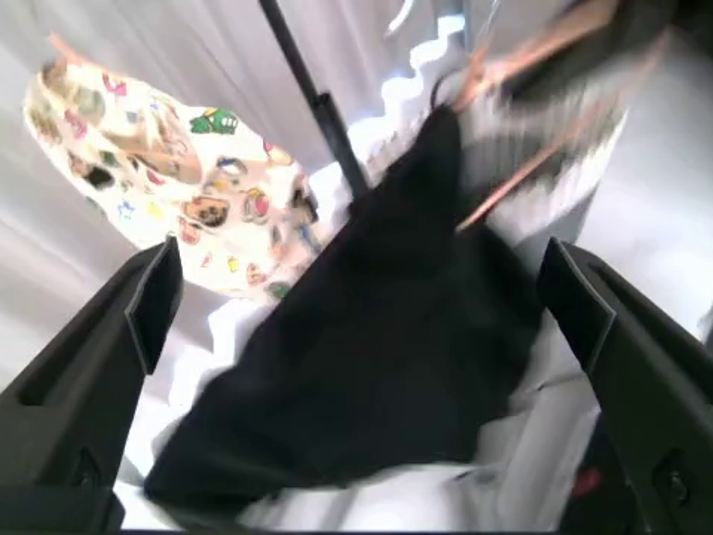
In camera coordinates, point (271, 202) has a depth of 0.600m.
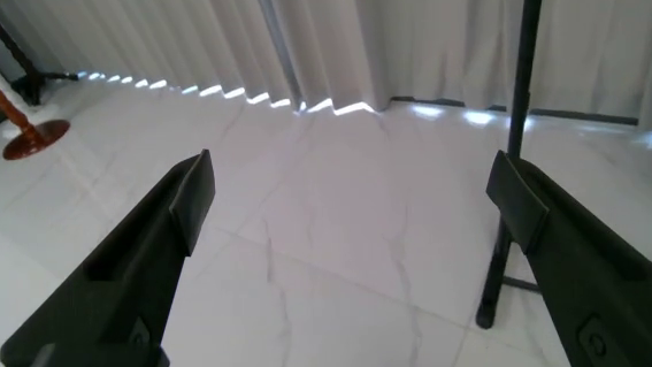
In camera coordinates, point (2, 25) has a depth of 2.764m.
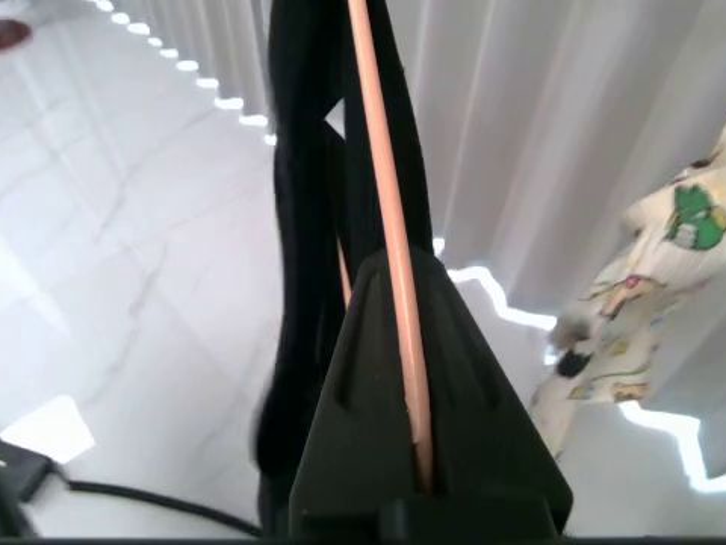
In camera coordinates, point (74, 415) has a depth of 1.171m.
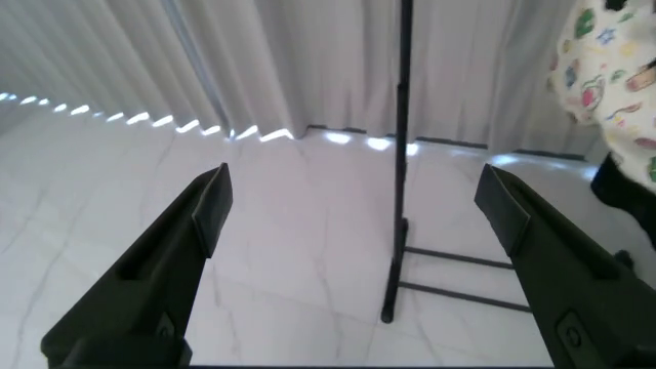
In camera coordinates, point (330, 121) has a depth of 1.708m.
